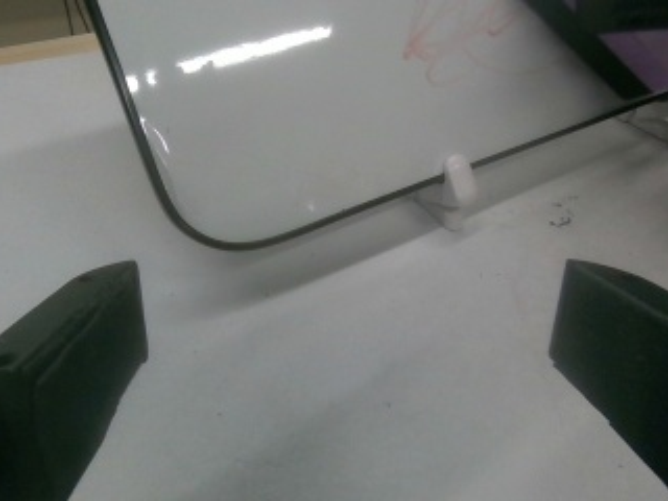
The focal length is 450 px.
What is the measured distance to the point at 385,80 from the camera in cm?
19.1

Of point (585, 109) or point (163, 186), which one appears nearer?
point (163, 186)

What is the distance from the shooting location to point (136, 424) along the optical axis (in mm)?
147

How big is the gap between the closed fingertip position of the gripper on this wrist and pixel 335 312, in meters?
0.07

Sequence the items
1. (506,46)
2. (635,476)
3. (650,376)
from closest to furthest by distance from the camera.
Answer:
1. (650,376)
2. (635,476)
3. (506,46)

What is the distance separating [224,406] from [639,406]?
0.12 meters

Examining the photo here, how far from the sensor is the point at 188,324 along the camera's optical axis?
176 millimetres

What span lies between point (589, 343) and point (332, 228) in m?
0.14

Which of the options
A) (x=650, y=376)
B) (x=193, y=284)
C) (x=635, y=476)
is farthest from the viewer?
(x=193, y=284)

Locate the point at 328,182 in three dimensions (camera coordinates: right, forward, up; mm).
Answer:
(-2, 182, 27)

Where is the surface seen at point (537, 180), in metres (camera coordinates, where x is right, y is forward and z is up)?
(0.109, 0.252, 0.038)

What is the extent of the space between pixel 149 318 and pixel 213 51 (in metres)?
0.10

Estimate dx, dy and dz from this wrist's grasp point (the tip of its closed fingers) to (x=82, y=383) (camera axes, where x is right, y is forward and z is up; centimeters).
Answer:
(-4.1, -4.6, -1.3)

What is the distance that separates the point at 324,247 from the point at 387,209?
4.1 centimetres

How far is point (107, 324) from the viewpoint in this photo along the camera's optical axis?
0.07m

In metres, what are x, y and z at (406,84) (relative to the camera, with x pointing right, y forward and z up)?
(0.030, 0.195, 0.071)

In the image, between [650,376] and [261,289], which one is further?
[261,289]

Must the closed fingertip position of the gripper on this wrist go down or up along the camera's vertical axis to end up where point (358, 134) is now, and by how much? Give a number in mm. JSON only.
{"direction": "up", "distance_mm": 55}

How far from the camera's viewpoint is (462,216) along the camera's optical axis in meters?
0.22

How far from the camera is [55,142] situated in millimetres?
251

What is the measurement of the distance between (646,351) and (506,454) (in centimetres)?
9.2

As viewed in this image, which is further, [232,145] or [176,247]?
[176,247]

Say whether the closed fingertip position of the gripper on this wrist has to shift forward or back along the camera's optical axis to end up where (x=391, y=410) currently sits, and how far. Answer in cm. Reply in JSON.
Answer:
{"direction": "forward", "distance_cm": 4.4}

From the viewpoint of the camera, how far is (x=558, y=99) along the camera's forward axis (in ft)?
0.77

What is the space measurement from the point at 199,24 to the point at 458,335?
5.93 inches

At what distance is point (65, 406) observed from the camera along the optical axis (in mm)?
63

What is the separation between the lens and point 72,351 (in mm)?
64
